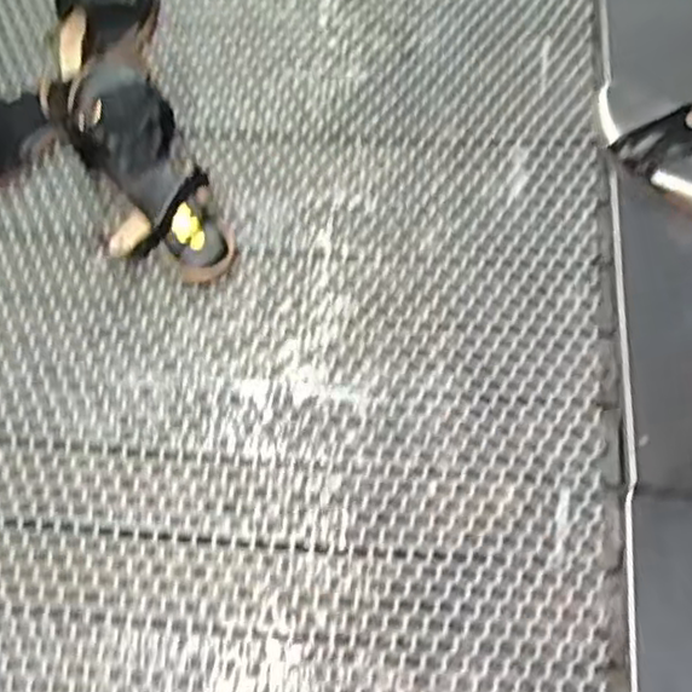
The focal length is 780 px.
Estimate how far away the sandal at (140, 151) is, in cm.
70.4
